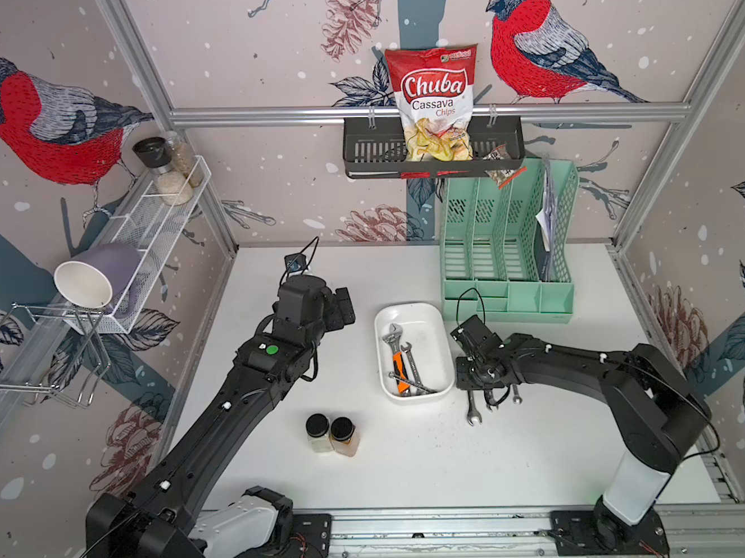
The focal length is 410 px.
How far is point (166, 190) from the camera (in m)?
0.845
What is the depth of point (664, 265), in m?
1.091
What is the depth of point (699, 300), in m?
0.990
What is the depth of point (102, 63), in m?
0.781
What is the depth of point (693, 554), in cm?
72.7
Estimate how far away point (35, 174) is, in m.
0.646
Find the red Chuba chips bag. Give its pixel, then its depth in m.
(432, 87), 0.819 m
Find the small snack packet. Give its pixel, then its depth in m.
(501, 177), 0.915 m
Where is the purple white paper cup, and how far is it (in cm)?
(90, 280), 62.0 cm
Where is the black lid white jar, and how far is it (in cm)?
(155, 152), 79.2 cm
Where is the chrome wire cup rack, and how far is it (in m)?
(56, 356), 0.674 m
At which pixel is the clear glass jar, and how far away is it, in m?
(182, 156), 0.864 m
